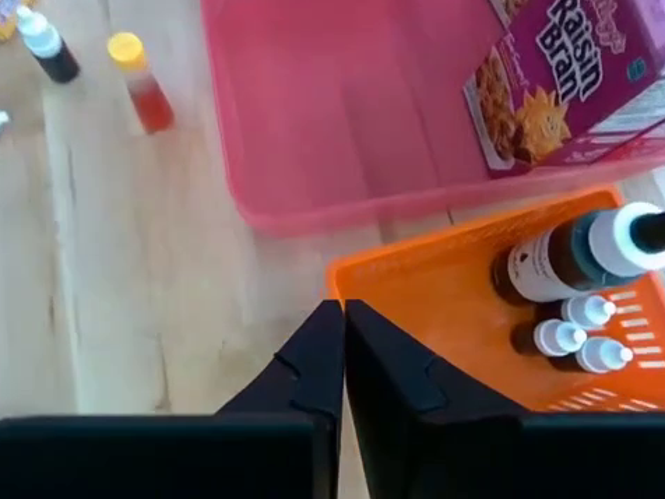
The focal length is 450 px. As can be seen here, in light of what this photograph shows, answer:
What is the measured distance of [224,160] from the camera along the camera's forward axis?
0.815 ft

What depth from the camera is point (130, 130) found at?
26.3cm

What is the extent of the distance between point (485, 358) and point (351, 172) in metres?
0.131

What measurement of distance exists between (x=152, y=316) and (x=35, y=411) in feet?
0.240

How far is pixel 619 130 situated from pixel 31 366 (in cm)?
30.4

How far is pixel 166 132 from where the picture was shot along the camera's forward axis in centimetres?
26.6

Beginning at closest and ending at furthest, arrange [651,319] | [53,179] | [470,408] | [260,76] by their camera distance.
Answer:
[470,408] < [651,319] < [53,179] < [260,76]

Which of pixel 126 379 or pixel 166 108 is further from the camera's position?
pixel 166 108

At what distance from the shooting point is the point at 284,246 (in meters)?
0.260

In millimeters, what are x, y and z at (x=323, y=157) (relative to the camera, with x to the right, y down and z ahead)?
(-6, -55, 274)

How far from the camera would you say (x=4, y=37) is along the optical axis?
0.260m

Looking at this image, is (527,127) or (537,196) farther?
(537,196)

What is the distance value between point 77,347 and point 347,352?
0.198 metres

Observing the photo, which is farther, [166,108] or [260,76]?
[260,76]

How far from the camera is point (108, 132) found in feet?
0.856

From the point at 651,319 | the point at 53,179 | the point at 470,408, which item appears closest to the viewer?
the point at 470,408

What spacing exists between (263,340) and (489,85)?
19.2 cm

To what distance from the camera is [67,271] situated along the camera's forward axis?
0.240m

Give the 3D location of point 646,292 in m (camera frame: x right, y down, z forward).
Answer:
(0.150, 0.021, 0.225)

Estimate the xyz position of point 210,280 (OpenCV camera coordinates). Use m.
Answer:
(-0.068, 0.017, 0.250)

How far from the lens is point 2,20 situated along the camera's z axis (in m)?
0.256

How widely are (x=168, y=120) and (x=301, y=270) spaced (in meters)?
0.118

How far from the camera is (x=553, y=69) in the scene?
0.214m
